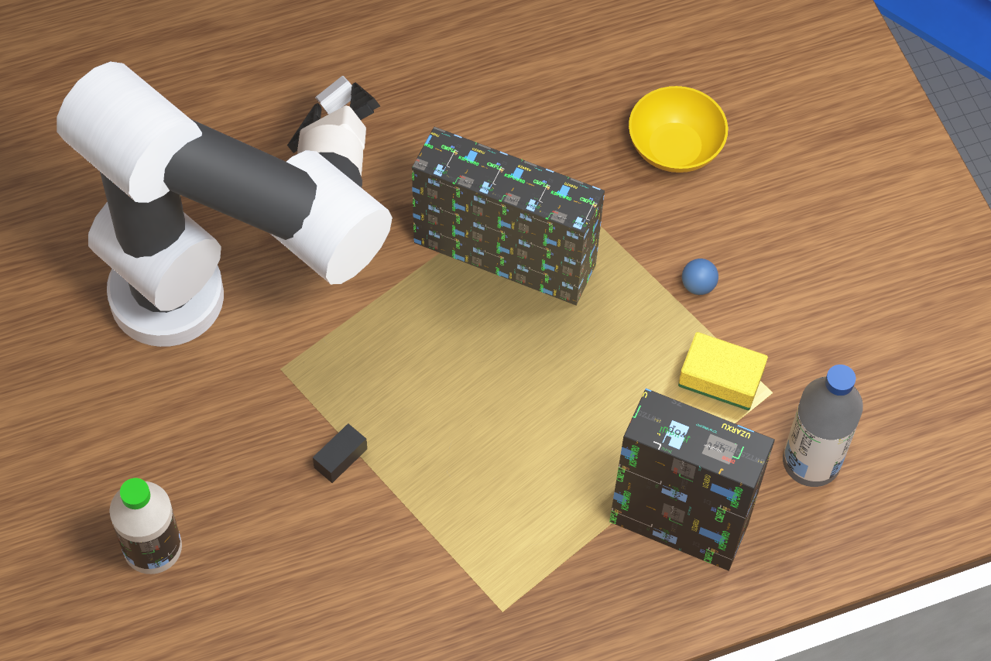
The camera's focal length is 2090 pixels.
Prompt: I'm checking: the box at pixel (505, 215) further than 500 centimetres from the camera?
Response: no

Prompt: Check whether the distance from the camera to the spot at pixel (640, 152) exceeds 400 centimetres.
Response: no

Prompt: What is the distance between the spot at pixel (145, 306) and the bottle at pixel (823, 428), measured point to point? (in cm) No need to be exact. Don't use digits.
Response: seventy-eight centimetres

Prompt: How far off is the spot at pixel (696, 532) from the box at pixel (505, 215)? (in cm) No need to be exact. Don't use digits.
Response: forty-one centimetres

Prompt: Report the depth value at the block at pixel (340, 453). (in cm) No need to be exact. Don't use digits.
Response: two hundred thirty-two centimetres

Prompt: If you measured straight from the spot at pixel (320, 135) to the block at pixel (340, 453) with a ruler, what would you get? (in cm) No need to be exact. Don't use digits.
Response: thirty-five centimetres

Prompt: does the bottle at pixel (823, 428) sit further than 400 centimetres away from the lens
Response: no

